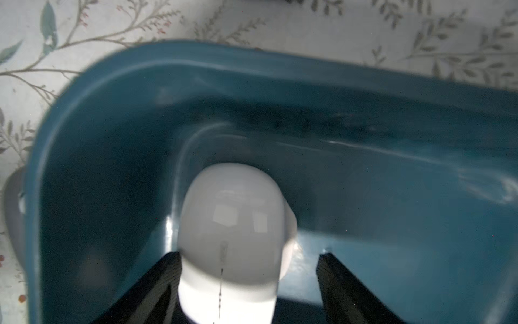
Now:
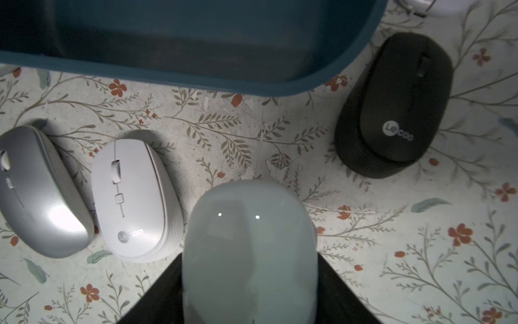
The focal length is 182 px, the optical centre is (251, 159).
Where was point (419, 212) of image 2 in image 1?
out of view
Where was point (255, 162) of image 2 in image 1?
out of view
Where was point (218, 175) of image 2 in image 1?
out of view
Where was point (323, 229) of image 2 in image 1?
out of view
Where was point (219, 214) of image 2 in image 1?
moved
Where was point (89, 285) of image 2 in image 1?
out of view
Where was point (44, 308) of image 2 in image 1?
out of view
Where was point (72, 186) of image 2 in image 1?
out of view
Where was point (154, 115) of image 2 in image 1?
out of view
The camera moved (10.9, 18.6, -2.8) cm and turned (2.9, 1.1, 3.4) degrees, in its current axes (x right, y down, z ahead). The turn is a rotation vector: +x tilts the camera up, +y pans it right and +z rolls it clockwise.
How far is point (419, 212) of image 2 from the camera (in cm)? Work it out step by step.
Same point in image 1: out of view, so can't triangulate
Estimated depth ≈ 15.3 cm
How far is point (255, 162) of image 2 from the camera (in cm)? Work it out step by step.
Same point in image 1: out of view, so can't triangulate
Estimated depth ≈ 15.5 cm
